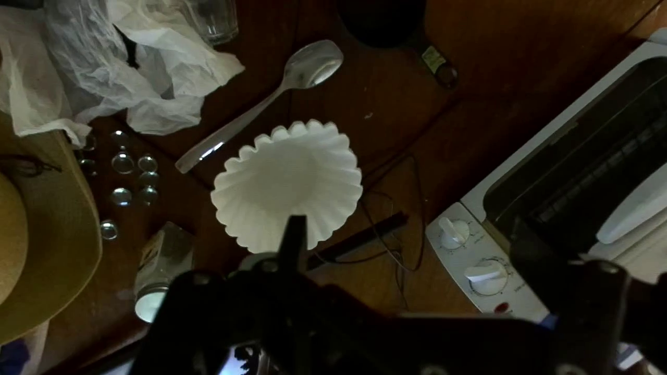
- point [103, 310]/point [212, 91] closer to camera: point [212, 91]
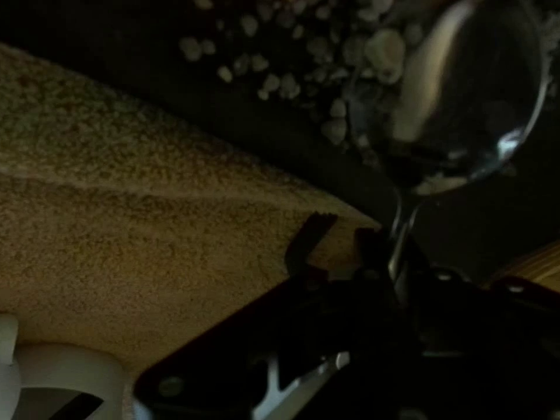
- point [25, 239]/point [487, 45] closer to camera: point [487, 45]
